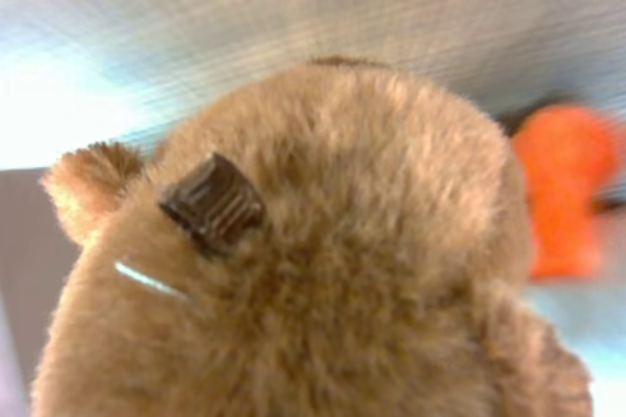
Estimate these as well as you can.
State the lateral offset of the brown plush toy seen at (295, 323) with respect to the gripper tips. Give it in millimeters.
=> right: 6
Up-down offset from the TCP line to the brown plush toy seen at (295, 323), per the wrist camera, in millimeters?
=> up: 31
